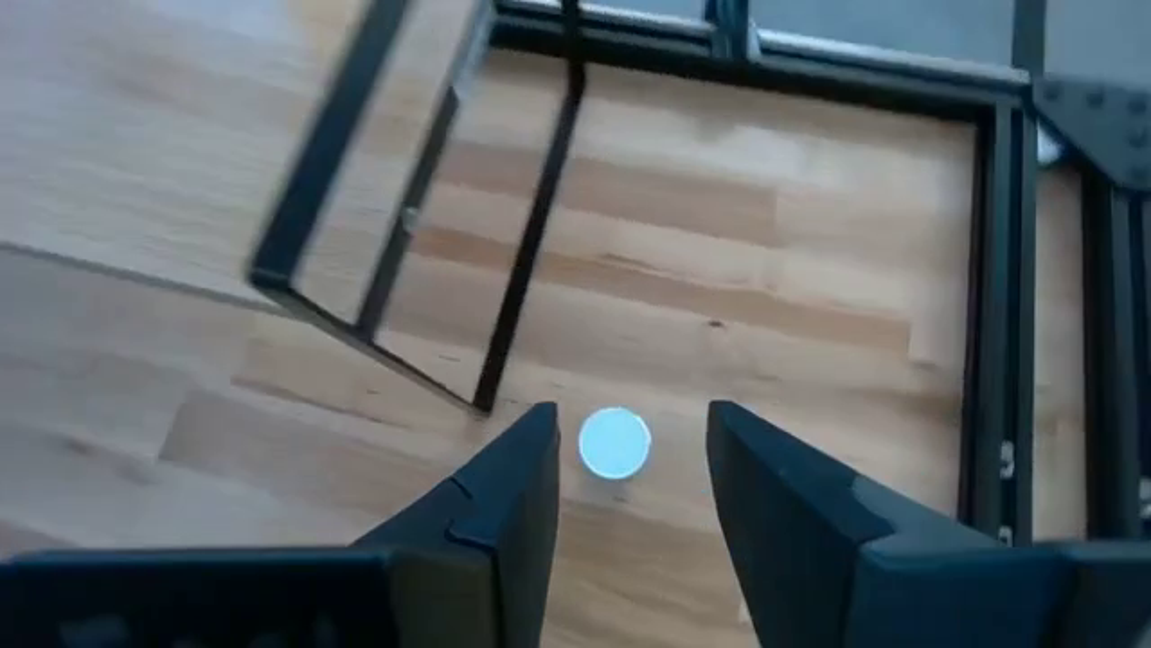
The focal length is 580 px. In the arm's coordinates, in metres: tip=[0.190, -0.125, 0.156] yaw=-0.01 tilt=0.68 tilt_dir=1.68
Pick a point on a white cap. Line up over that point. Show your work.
White cap: at (614, 431)
Where the gripper would land: (644, 468)
Gap right in the picture ≈ -0.011 m
Gap up in the picture ≈ 0.014 m
Picture right, in the arm's axes = (cos(yaw), sin(yaw)) = (cos(-0.01), sin(-0.01)) = (1.000, -0.010)
Picture up, in the arm's axes = (-sin(yaw), cos(yaw)) = (0.010, 1.000)
Move = gap right × picture right + gap up × picture up = -0.011 × (1.000, -0.010) + 0.014 × (0.010, 1.000) = (-0.011, 0.014) m
New position = tip + move = (0.190, -0.125) + (-0.011, 0.014) = (0.179, -0.111) m
Distance to move = √((-0.011)² + 0.014²) = 0.018 m
Already lined up (within 0.02 m)? 0.018 < 0.02, so yes
